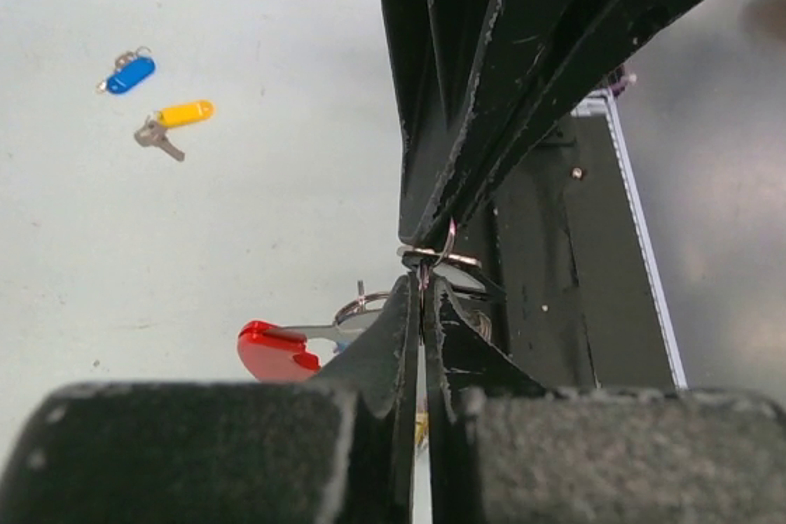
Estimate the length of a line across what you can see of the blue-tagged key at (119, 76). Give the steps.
Real size ≈ 5.5 cm
Edge pixels: (100, 91), (148, 55)
Size in the image = √((148 − 100)² + (91 − 55)²) = 60 px
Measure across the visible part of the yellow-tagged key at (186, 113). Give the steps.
Real size ≈ 4.9 cm
Edge pixels: (157, 120), (213, 107)
Size in the image = √((213 − 157)² + (120 − 107)²) = 57 px
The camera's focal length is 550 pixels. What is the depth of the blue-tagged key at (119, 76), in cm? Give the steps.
Distance from the camera = focal length × real size / size in the image = 550 × 5.5 / 60 = 50.4 cm
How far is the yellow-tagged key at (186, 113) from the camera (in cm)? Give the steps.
Distance from the camera = focal length × real size / size in the image = 550 × 4.9 / 57 = 47.3 cm
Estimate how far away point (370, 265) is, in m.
0.43
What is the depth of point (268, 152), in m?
0.48
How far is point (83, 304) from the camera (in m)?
0.40
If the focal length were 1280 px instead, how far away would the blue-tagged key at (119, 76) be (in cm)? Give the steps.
Distance from the camera = focal length × real size / size in the image = 1280 × 5.5 / 60 = 117.3 cm
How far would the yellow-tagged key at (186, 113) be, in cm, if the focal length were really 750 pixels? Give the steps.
Distance from the camera = focal length × real size / size in the image = 750 × 4.9 / 57 = 64.5 cm
